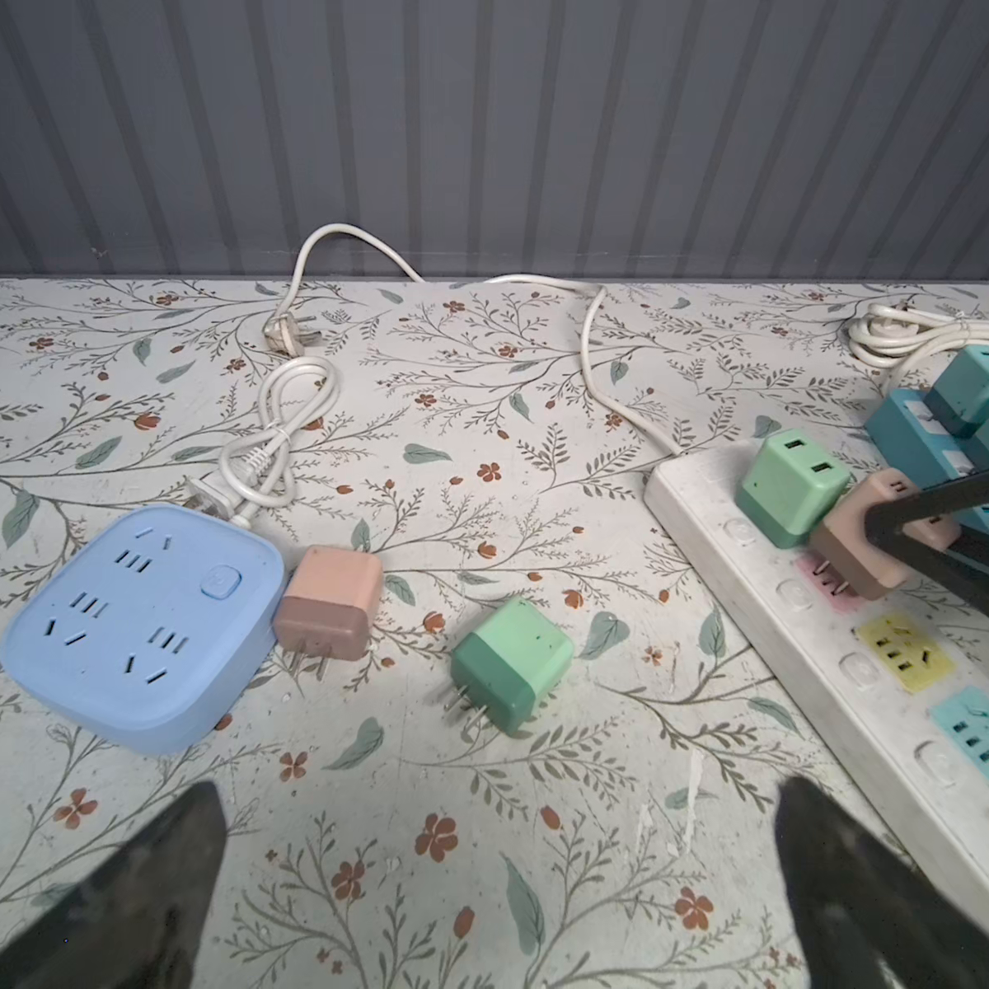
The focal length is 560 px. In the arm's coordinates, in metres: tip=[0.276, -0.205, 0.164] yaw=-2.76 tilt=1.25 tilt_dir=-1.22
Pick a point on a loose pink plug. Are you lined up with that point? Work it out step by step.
Loose pink plug: pixel (326, 599)
Where the gripper would land if lowered straight down: (458, 959)
Error right in the image ≈ -0.069 m
Error up in the image ≈ 0.124 m
Image right, in the arm's axes = (cos(yaw), sin(yaw)) = (cos(-2.76), sin(-2.76)) = (-0.928, -0.372)
Image up, in the arm's axes = (-sin(yaw), cos(yaw)) = (0.372, -0.928)
Move = error right · image right + error up · image up = -0.069 · (-0.928, -0.372) + 0.124 · (0.372, -0.928) = (0.110, -0.089) m
Goal = tip + move = (0.276, -0.205) + (0.110, -0.089) = (0.386, -0.294) m
Distance to move = √(0.110² + (-0.089)²) = 0.141 m
Lined up (within 0.02 m)? 0.141 ≥ 0.02, so no
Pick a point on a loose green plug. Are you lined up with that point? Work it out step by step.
Loose green plug: pixel (508, 665)
Where the gripper would land if lowered straight down: (458, 959)
Error right in the image ≈ 0.018 m
Error up in the image ≈ 0.095 m
Image right, in the arm's axes = (cos(yaw), sin(yaw)) = (cos(-2.76), sin(-2.76)) = (-0.928, -0.372)
Image up, in the arm's axes = (-sin(yaw), cos(yaw)) = (0.372, -0.928)
Move = error right · image right + error up · image up = 0.018 · (-0.928, -0.372) + 0.095 · (0.372, -0.928) = (0.019, -0.095) m
Goal = tip + move = (0.276, -0.205) + (0.019, -0.095) = (0.295, -0.300) m
Distance to move = √(0.019² + (-0.095)²) = 0.097 m
Lined up (within 0.02 m)? 0.097 ≥ 0.02, so no
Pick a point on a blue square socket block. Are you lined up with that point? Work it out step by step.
Blue square socket block: pixel (145, 620)
Where the gripper would land if lowered straight down: (458, 959)
Error right in the image ≈ -0.144 m
Error up in the image ≈ 0.107 m
Image right, in the arm's axes = (cos(yaw), sin(yaw)) = (cos(-2.76), sin(-2.76)) = (-0.928, -0.372)
Image up, in the arm's axes = (-sin(yaw), cos(yaw)) = (0.372, -0.928)
Move = error right · image right + error up · image up = -0.144 · (-0.928, -0.372) + 0.107 · (0.372, -0.928) = (0.173, -0.046) m
Goal = tip + move = (0.276, -0.205) + (0.173, -0.046) = (0.449, -0.251) m
Distance to move = √(0.173² + (-0.046)²) = 0.179 m
Lined up (within 0.02 m)? 0.179 ≥ 0.02, so no
